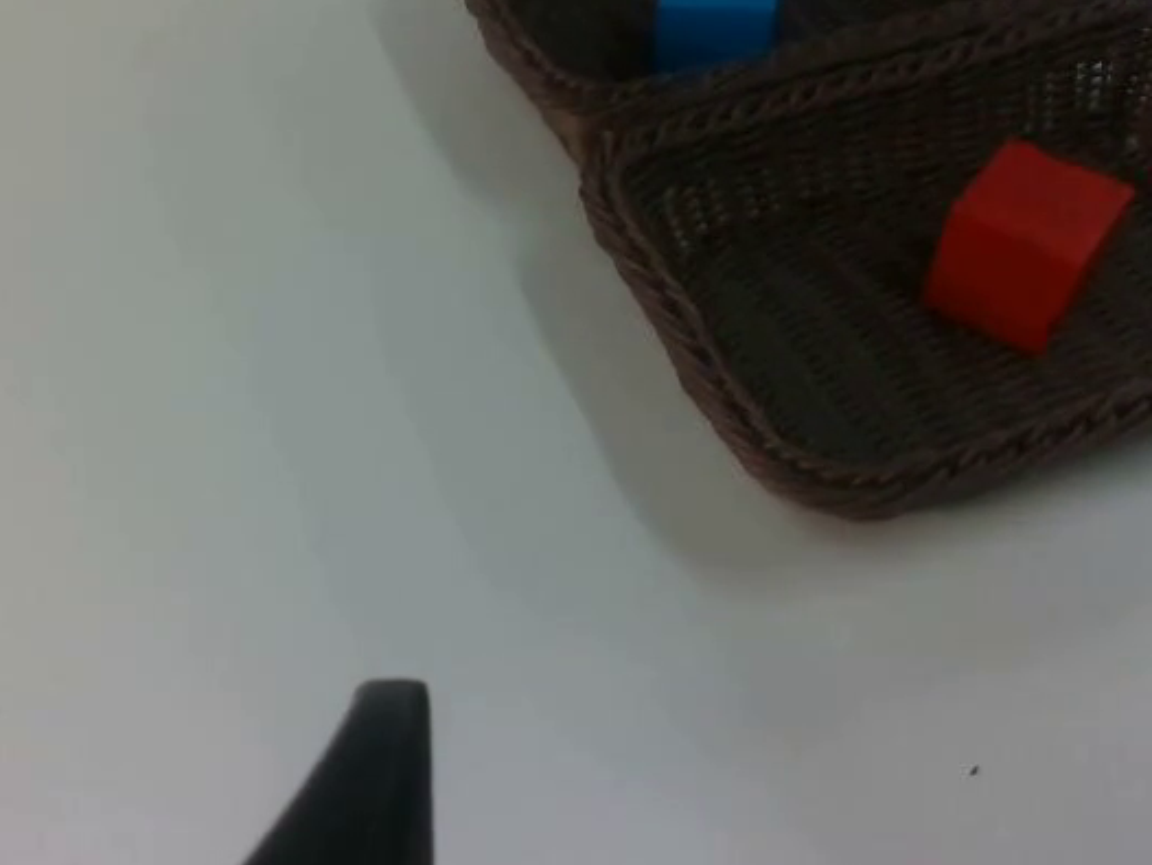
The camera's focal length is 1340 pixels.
In the displayed image, does the blue cube at column 717, row 5 lie down or up relative to the red cube at column 1028, row 228? up
Is the red cube at column 1028, row 228 broader than 3 cm? yes
Seen from the wrist camera, is moving the blue cube at column 717, row 5 toward the red cube at column 1028, row 228 a move to the right or to the left? right
